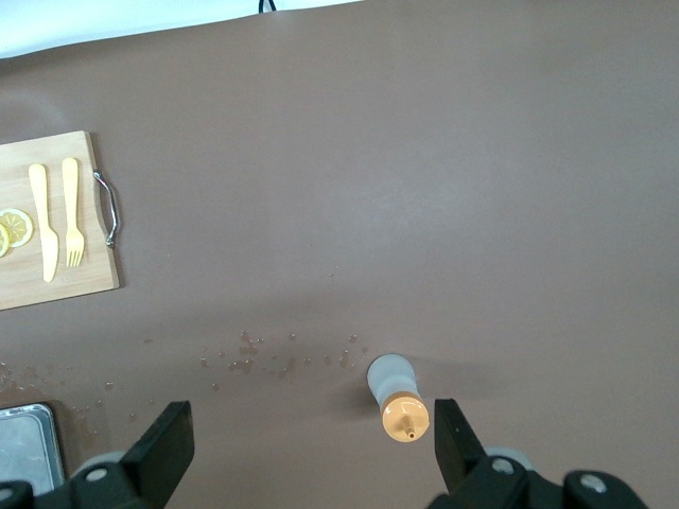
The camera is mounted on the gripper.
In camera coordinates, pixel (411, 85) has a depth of 24 inches.
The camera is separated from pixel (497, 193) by 24 inches.
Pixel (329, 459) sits 25 inches from the camera.
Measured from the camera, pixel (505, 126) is 24 inches away.
